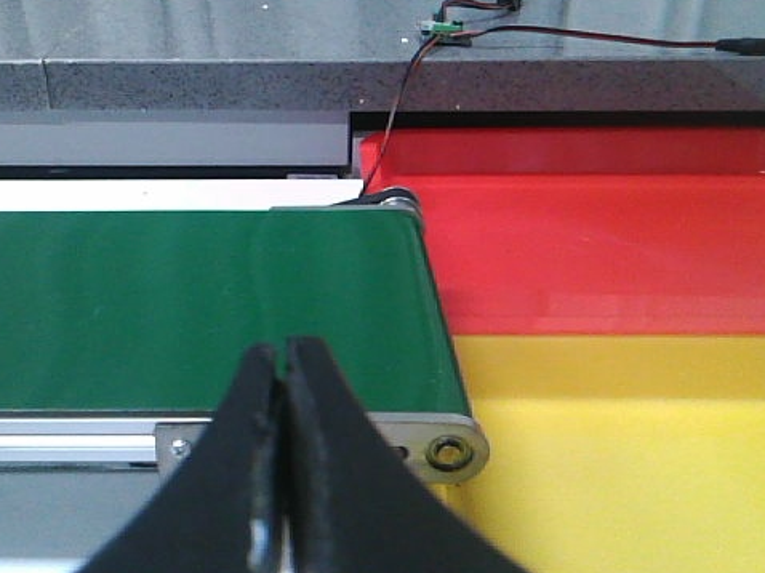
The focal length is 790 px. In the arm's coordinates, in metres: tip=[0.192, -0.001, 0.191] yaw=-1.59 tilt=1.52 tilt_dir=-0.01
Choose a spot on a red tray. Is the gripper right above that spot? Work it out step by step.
Red tray: at (604, 232)
Going straight down, the gripper lands: below the picture
Error right in the picture ≈ 0.197 m
Error up in the picture ≈ 0.367 m
Picture right, in the arm's axes = (cos(yaw), sin(yaw)) = (cos(-1.59), sin(-1.59)) = (-0.019, -1.000)
Picture up, in the arm's axes = (-sin(yaw), cos(yaw)) = (1.000, -0.019)
Move = error right · picture right + error up · picture up = 0.197 · (-0.019, -1.000) + 0.367 · (1.000, -0.019) = (0.363, -0.204) m
Target = tip + move = (0.192, -0.001) + (0.363, -0.204) = (0.555, -0.205) m
Distance to move = √(0.363² + (-0.204)²) = 0.416 m
Lined up (within 0.02 m)? 0.416 ≥ 0.02, so no
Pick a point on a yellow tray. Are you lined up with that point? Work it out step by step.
Yellow tray: at (634, 461)
Going straight down, the gripper lands: below the picture
Error right in the picture ≈ 0.139 m
Error up in the picture ≈ 0.171 m
Picture right, in the arm's axes = (cos(yaw), sin(yaw)) = (cos(-1.59), sin(-1.59)) = (-0.019, -1.000)
Picture up, in the arm's axes = (-sin(yaw), cos(yaw)) = (1.000, -0.019)
Move = error right · picture right + error up · picture up = 0.139 · (-0.019, -1.000) + 0.171 · (1.000, -0.019) = (0.168, -0.142) m
Target = tip + move = (0.192, -0.001) + (0.168, -0.142) = (0.360, -0.143) m
Distance to move = √(0.168² + (-0.142)²) = 0.220 m
Lined up (within 0.02 m)? 0.220 ≥ 0.02, so no
